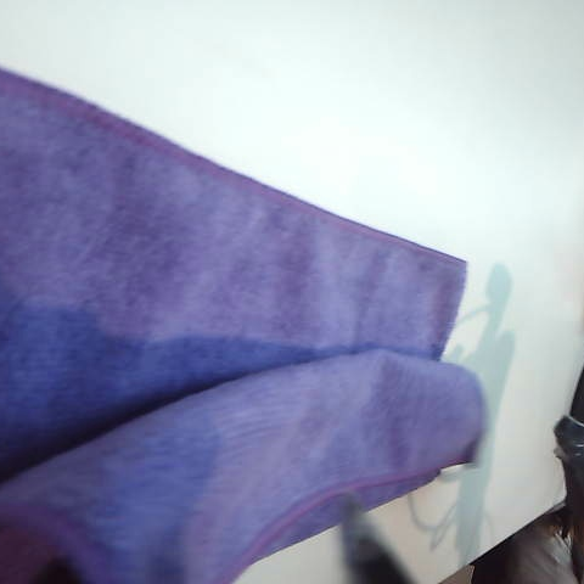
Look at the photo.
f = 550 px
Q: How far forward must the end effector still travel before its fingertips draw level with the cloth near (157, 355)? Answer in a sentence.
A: The approach-axis offset between the TCP and the cloth near (157, 355) is 7 centimetres.
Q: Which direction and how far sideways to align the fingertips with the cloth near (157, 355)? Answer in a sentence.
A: The off-center distance of the cloth near (157, 355) from the gripper centerline is 3 centimetres to the left.
